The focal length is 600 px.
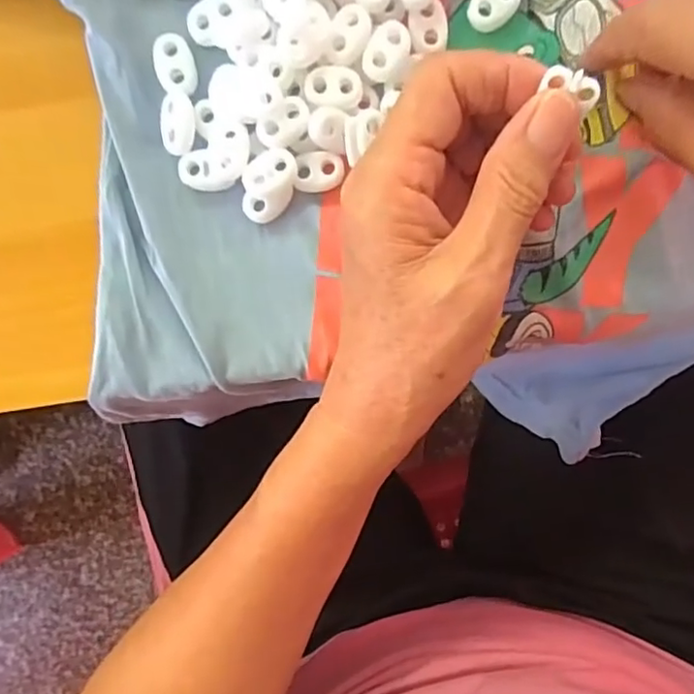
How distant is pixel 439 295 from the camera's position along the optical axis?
0.633ft

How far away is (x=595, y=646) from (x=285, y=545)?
0.704 ft

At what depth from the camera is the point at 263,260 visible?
0.27 metres

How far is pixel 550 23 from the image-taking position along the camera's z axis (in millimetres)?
264

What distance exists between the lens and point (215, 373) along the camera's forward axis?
10.42 inches

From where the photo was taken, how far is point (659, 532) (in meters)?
0.35

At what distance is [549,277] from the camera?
0.26m

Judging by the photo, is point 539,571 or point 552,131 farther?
point 539,571

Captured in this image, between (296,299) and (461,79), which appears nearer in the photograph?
(461,79)

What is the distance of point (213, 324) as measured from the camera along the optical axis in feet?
0.87

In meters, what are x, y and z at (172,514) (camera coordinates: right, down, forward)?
(-0.113, 0.110, 0.388)

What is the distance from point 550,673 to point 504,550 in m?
0.11

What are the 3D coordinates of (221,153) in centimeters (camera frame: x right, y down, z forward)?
(-4.9, -7.4, 26.0)

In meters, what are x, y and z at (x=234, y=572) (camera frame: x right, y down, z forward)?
(-0.046, 0.093, 0.239)

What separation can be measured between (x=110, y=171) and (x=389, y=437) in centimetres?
15.8

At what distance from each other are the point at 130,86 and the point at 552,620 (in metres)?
0.35

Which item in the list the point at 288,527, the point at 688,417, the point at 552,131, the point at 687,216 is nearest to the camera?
the point at 552,131

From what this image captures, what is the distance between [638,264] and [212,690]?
25.7 centimetres

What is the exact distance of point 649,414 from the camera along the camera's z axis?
1.186 ft

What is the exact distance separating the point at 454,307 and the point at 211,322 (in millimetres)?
115

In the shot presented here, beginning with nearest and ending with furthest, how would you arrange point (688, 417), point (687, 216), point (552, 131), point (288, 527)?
point (552, 131) < point (288, 527) < point (687, 216) < point (688, 417)

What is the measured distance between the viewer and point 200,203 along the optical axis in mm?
269

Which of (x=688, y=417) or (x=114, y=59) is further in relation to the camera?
(x=688, y=417)
